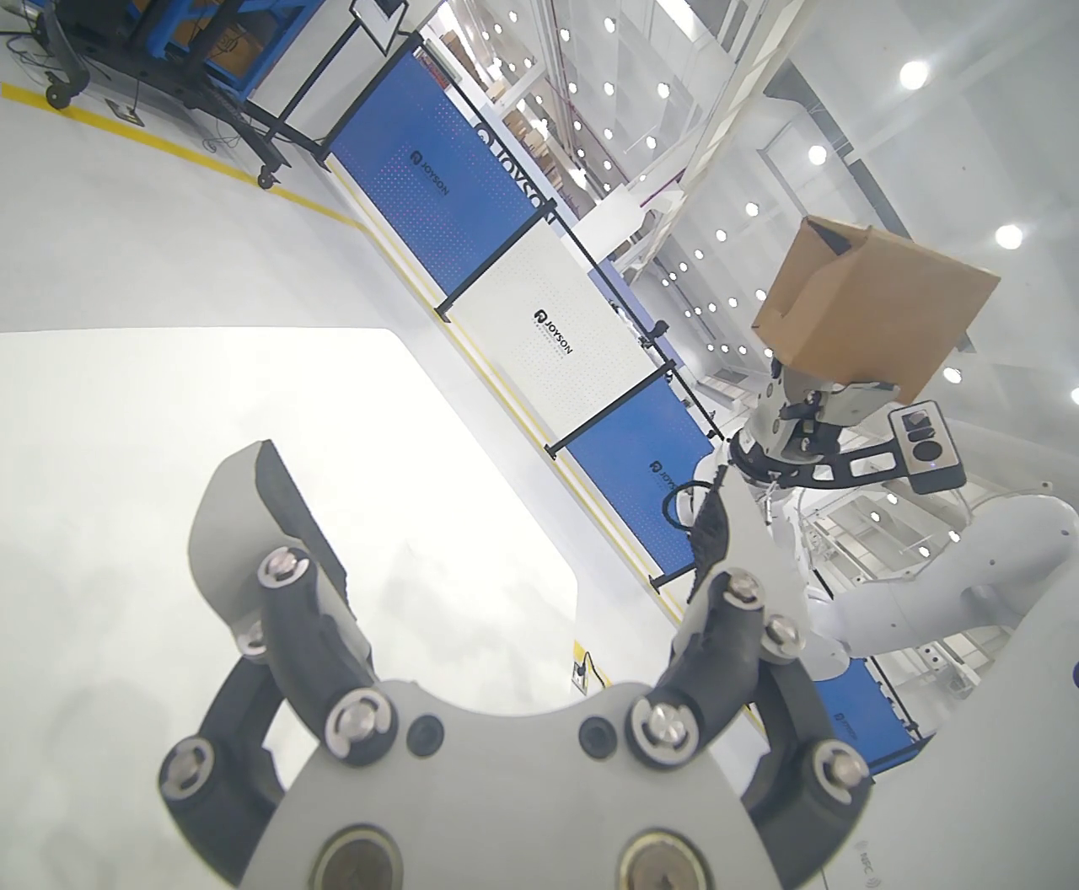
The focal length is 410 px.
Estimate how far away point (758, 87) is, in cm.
393.5
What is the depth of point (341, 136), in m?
3.017
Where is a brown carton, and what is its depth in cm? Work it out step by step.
Pixel: (860, 304)
Opposite edges: (843, 383), (902, 237)
Apparent span = √((902 - 843)² + (383 - 237)²) = 157 px
Physical span ≈ 8.0 cm
Distance from the camera = focal length × physical span / apparent span = 410 × 8.0 / 157 = 20.9 cm
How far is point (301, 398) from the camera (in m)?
0.434
